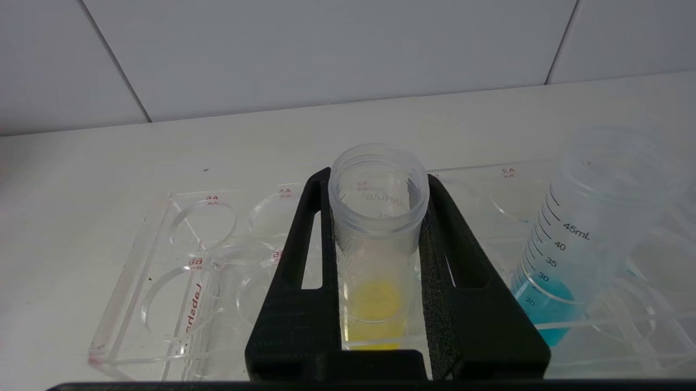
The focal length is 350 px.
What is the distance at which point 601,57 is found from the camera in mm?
332

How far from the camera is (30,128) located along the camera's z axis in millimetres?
353

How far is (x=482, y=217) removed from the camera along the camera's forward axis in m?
0.244

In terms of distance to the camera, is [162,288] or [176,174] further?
[176,174]

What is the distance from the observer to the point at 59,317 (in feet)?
0.712

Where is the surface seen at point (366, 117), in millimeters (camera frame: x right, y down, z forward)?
(21, -72, 334)

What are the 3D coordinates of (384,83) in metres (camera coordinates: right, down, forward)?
(0.038, -0.106, 0.339)

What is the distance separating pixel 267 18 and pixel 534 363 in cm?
30.4

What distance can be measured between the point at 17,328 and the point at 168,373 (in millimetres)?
109

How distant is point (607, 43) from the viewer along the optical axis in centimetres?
32.2

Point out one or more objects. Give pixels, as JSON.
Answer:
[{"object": "clear tube rack", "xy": [162, 282]}]

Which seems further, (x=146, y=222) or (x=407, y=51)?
(x=407, y=51)

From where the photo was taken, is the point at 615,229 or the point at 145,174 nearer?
the point at 615,229

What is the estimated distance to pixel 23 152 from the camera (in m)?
0.335

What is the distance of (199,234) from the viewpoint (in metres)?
0.253

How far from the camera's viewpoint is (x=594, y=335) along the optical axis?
0.615 feet

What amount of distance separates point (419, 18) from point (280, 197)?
0.628 ft

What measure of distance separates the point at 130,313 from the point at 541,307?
0.227 metres
